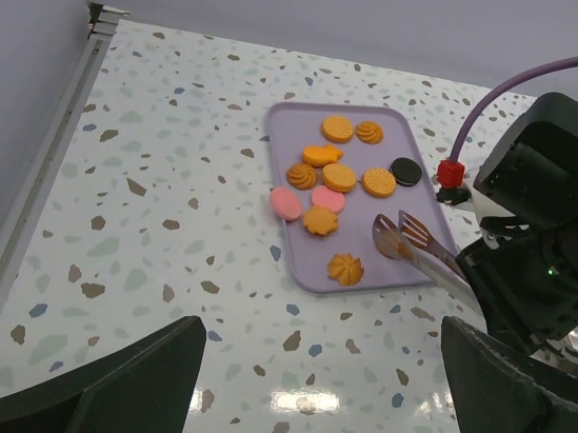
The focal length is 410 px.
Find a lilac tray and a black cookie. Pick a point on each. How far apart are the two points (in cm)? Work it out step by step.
Lilac tray: pixel (293, 123), depth ≈ 59.8 cm
Black cookie: pixel (405, 169), depth ≈ 58.5 cm
Difference in the image plane ≈ 17.6 cm
Depth difference = 59.8 − 58.5 = 1.3 cm
Distance = √(difference in the image plane² + depth difference²) = √(17.6² + 1.3²) = 17.6 cm
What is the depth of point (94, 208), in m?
0.456
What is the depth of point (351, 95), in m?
0.662
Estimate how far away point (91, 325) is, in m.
0.393
